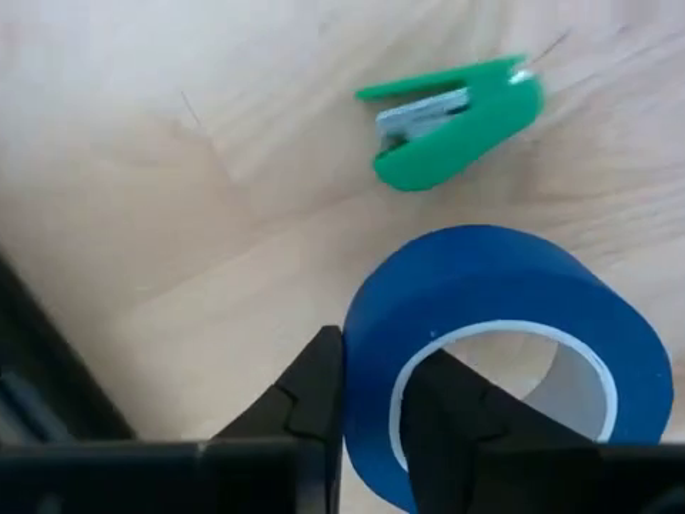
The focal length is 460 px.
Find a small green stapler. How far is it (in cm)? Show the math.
Pixel: (454, 102)
Edges: (382, 141), (541, 106)
Span in the image = √((541 − 382)² + (141 − 106)²) = 163 px
True span ≈ 3.5 cm
Depth = focal length × true span / span in the image = 460 × 3.5 / 163 = 9.9 cm
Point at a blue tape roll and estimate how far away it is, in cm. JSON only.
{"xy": [504, 364], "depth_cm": 14.0}
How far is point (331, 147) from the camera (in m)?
0.125
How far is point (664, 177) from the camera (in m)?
0.115
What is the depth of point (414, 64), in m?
0.115
